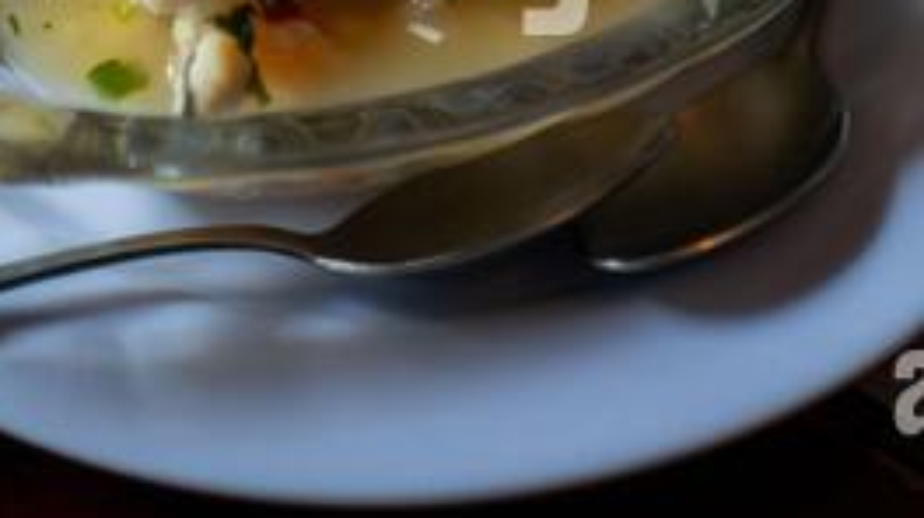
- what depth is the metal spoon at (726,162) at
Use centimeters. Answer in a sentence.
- It's 46.0 cm away.
